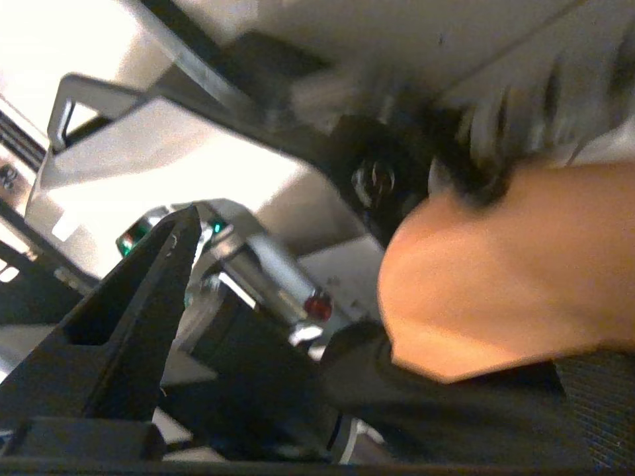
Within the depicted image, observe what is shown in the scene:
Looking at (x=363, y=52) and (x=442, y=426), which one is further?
(x=363, y=52)

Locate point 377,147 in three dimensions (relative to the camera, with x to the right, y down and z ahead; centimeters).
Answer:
(4.5, -6.9, 32.7)

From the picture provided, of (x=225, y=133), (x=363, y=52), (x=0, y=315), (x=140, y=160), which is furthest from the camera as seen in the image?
(x=363, y=52)

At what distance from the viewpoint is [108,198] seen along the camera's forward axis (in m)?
0.498

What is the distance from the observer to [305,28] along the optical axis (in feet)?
1.801

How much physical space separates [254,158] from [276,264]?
0.133 metres

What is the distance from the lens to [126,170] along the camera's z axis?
442mm

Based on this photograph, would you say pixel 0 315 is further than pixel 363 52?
No

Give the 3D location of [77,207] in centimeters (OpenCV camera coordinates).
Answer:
(-31.1, -4.0, 55.9)

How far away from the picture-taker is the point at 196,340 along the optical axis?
0.311 metres

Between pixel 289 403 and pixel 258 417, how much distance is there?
0.057m

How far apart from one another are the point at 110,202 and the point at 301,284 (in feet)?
0.839

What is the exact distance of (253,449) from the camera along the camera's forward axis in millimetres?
260

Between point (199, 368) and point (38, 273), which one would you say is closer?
point (38, 273)

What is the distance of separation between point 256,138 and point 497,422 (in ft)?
0.756

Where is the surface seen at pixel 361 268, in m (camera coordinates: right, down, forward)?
(0.034, 0.024, 0.336)

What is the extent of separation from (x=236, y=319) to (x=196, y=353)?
0.048 metres

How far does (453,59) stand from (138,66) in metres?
0.566

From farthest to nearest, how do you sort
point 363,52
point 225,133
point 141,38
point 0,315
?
point 141,38, point 363,52, point 225,133, point 0,315

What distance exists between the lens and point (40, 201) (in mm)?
623

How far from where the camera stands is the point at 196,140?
13.71 inches

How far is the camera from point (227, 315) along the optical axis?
341 millimetres

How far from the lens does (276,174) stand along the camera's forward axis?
1.034ft
